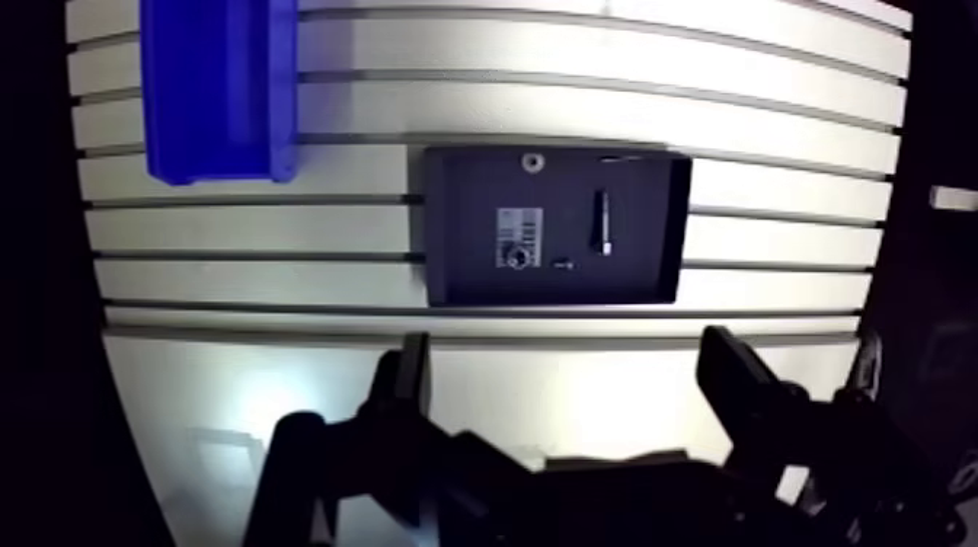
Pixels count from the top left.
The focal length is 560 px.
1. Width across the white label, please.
37 millimeters.
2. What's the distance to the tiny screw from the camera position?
458 millimeters.
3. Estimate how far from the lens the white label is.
449 millimeters.
